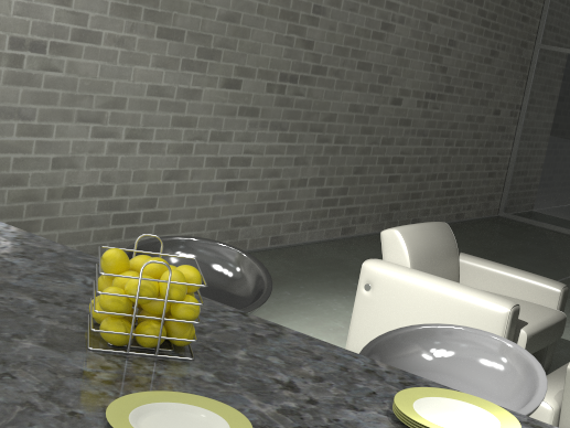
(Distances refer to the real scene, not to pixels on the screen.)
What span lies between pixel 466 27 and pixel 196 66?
406 centimetres

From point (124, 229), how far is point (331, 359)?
4201mm

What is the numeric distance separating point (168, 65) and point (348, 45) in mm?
2122

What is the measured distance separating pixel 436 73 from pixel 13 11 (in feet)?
16.4

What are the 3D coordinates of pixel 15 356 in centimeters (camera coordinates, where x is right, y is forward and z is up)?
(-44, 163, -23)

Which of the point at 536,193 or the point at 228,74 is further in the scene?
the point at 536,193

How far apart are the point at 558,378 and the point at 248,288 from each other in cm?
135

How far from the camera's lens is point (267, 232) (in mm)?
7310

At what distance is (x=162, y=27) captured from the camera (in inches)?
228

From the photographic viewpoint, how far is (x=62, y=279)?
211 cm

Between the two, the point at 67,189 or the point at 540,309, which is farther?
the point at 67,189

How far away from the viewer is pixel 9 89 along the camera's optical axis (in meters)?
4.98

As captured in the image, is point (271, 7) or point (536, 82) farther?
point (536, 82)

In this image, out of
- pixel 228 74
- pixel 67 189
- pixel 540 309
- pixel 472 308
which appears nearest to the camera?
pixel 472 308

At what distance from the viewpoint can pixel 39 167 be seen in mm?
5275

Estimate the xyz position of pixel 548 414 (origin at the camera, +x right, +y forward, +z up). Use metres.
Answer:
(0.90, 3.31, -0.68)

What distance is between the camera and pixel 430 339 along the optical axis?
2.52 metres

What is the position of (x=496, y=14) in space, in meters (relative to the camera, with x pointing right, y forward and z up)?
(2.17, 9.89, 2.04)

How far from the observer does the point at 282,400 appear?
1644mm

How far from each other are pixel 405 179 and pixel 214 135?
9.94 ft

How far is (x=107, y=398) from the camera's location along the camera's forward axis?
1525mm

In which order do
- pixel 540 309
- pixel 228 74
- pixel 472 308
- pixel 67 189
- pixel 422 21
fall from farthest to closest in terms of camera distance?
pixel 422 21
pixel 228 74
pixel 67 189
pixel 540 309
pixel 472 308

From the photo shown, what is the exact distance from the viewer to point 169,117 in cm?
605
